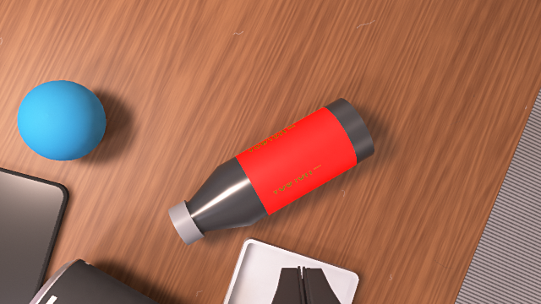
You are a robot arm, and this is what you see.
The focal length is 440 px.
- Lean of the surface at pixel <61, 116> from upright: 71 deg
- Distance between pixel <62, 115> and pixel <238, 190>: 4.9 in
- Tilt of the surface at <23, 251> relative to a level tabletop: 0 deg
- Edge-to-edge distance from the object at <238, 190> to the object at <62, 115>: 2.7 in
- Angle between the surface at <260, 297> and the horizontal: 0 deg
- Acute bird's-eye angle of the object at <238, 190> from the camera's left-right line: 29 deg
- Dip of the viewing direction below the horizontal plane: 85 deg
